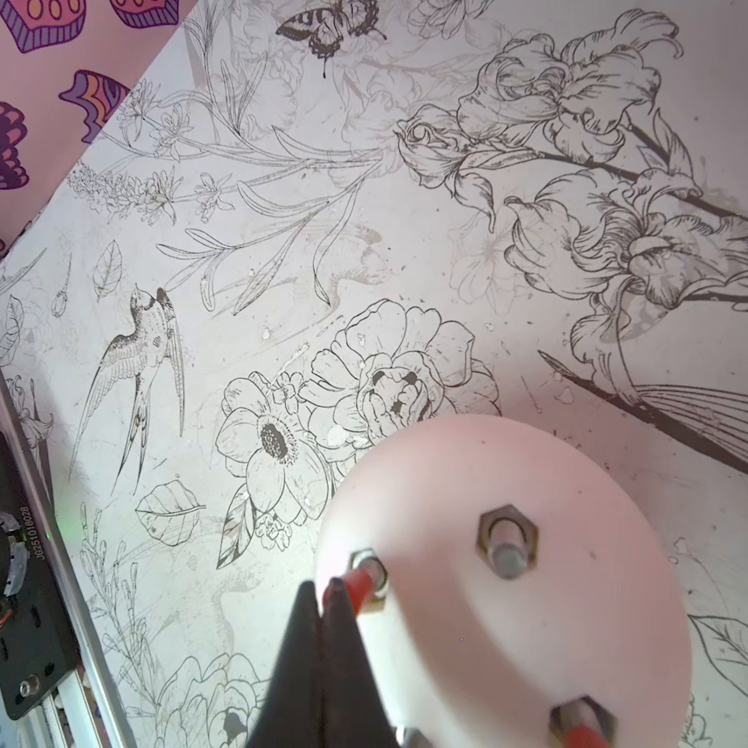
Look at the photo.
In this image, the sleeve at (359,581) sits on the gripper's right.
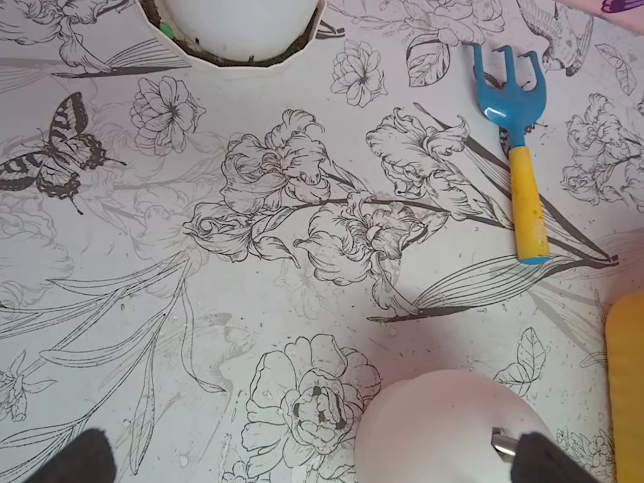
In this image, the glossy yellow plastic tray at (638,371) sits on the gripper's right.
